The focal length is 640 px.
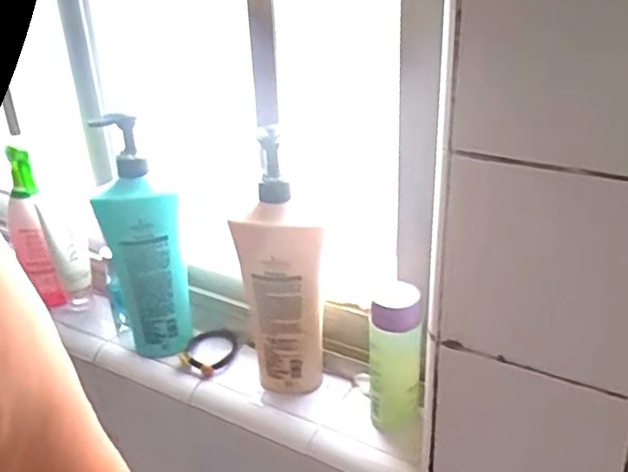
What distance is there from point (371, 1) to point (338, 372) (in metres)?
0.38

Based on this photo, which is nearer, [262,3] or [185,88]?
[262,3]

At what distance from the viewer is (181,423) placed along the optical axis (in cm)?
71.8

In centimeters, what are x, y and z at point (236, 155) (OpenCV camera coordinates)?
(-8.1, -8.4, 67.4)

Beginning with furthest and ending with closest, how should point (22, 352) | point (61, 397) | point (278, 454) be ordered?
point (278, 454), point (61, 397), point (22, 352)

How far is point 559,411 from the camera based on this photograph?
0.46 m

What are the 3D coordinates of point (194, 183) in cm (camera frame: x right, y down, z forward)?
(-13.5, -5.9, 72.7)

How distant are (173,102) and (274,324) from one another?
0.27m

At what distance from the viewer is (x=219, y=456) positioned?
0.71 m

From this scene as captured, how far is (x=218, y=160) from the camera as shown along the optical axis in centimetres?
69.5

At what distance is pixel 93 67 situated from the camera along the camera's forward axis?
2.421ft

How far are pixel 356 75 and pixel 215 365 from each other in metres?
0.35

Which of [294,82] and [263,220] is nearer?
[263,220]

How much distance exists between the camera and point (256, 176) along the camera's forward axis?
66.9 centimetres

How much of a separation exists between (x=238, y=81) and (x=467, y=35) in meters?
0.26

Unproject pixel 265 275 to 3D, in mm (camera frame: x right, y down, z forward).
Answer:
(-46, 38, 618)

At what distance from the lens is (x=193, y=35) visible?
0.65 meters

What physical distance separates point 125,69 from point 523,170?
1.611 ft

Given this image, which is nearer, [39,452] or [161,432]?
[39,452]

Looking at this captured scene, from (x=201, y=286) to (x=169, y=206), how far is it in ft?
0.45

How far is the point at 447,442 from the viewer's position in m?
0.53

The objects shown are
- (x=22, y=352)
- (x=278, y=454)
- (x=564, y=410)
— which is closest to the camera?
(x=22, y=352)

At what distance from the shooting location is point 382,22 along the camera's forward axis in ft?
1.86
